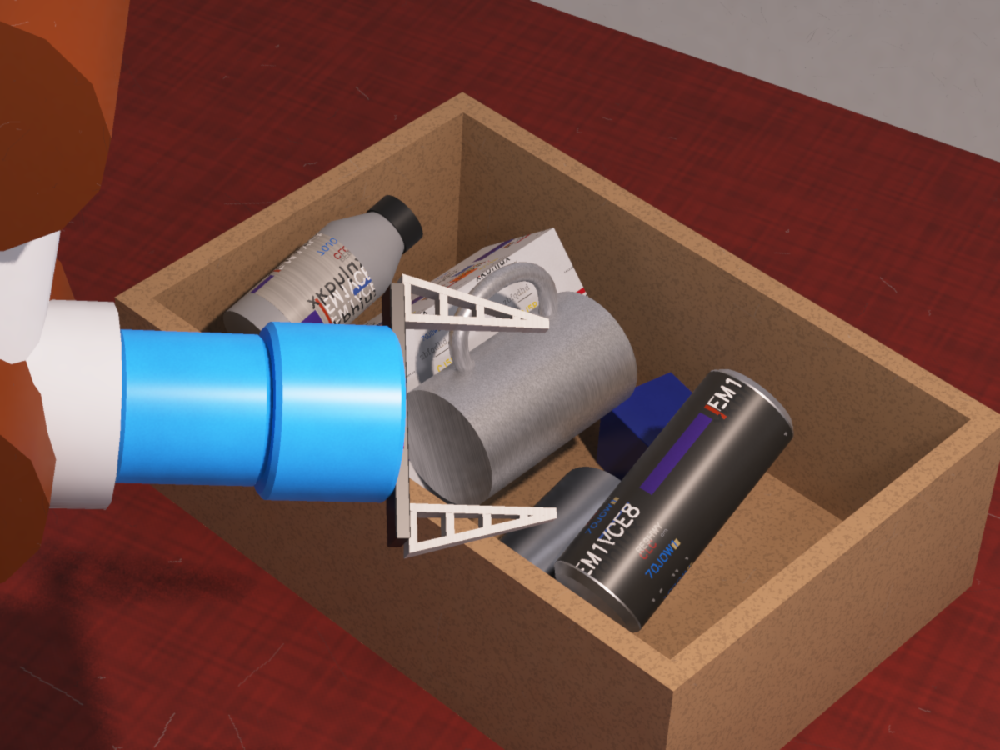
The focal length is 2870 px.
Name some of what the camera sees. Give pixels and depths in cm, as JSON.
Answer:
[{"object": "can", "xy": [676, 498], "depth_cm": 139.2}, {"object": "bottle", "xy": [332, 272], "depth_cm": 148.2}]

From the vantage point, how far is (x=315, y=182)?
1559 millimetres

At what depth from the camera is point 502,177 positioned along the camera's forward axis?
161.5 centimetres

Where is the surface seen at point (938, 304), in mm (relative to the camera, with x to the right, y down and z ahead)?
(259, -42, 1694)

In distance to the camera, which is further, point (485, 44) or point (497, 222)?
point (485, 44)

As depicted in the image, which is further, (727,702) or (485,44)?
(485,44)

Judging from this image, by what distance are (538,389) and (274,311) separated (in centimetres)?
14.4

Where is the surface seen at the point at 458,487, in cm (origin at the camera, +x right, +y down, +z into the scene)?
(-2.1, 5.7, 144.9)

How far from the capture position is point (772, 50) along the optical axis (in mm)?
2931

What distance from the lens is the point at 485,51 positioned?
186.3cm

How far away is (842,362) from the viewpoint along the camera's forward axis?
4.885 ft

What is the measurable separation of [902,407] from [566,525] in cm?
18.6

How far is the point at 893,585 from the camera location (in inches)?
56.54

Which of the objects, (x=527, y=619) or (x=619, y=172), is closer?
(x=527, y=619)

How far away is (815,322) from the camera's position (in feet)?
4.891

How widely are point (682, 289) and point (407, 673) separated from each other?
26.4 cm

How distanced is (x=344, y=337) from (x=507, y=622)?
0.938 feet

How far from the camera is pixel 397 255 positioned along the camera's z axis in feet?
4.949
